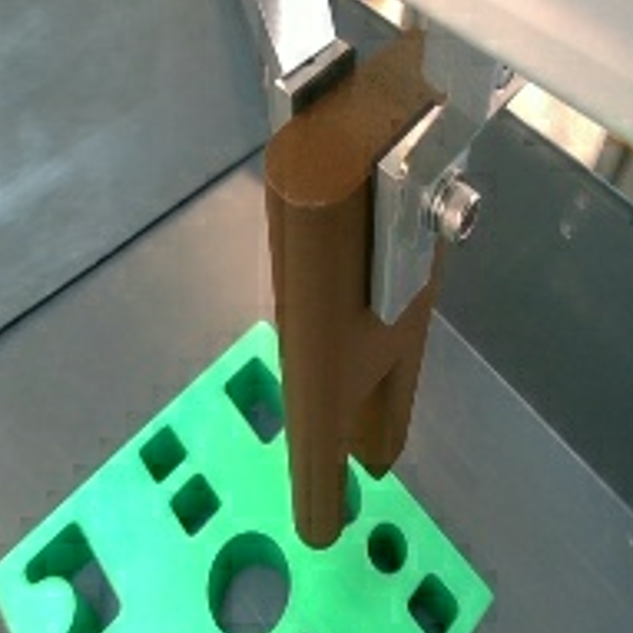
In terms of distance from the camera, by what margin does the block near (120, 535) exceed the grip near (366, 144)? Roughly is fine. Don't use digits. twenty-two centimetres
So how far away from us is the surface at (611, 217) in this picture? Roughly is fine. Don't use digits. thirty-five centimetres
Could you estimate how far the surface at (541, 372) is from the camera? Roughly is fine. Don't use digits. forty-three centimetres
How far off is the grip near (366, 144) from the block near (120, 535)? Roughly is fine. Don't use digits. twenty-nine centimetres
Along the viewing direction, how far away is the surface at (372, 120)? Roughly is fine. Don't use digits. twelve centimetres
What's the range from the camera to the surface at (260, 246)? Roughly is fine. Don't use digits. fifty-three centimetres
